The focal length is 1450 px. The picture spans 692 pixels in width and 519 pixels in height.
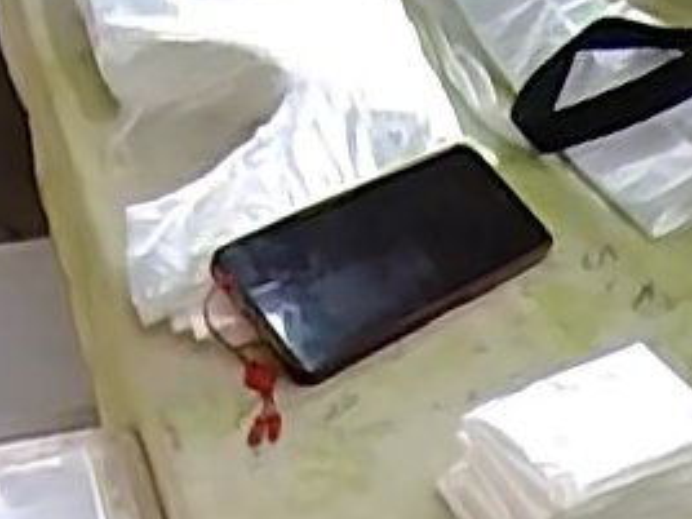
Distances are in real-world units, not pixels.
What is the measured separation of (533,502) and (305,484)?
0.118m

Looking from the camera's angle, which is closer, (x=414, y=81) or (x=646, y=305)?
(x=646, y=305)

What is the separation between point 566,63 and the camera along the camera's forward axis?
849 millimetres

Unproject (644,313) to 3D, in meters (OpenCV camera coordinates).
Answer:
(0.142, 0.026, 0.680)

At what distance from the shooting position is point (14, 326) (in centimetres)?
180.2

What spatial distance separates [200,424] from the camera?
650 mm

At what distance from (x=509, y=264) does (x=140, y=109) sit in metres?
0.248

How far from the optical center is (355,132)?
2.496 feet

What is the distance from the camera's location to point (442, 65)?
936mm

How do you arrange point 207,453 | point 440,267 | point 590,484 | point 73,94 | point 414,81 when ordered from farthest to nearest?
point 73,94 → point 414,81 → point 440,267 → point 207,453 → point 590,484

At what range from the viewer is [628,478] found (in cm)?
51.6

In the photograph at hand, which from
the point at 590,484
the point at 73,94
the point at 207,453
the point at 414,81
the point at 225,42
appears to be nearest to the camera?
the point at 590,484

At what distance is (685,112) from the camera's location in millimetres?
768

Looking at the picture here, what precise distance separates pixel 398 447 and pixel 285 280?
0.111m

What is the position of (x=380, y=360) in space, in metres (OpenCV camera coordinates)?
(0.016, 0.046, 0.670)

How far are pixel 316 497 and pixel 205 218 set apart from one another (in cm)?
16.9

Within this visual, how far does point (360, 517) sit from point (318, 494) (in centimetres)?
2.4

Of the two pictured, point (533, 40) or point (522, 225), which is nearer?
point (522, 225)

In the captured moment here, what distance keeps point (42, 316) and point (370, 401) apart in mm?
1181

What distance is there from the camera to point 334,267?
2.289ft

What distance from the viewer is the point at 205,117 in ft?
2.712

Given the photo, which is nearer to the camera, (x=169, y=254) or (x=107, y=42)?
(x=169, y=254)

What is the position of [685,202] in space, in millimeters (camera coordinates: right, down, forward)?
(178, -30, 746)
